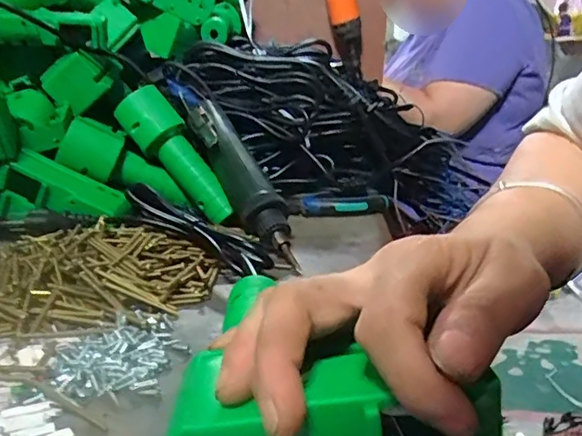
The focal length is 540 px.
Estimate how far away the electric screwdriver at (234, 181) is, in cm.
51.7
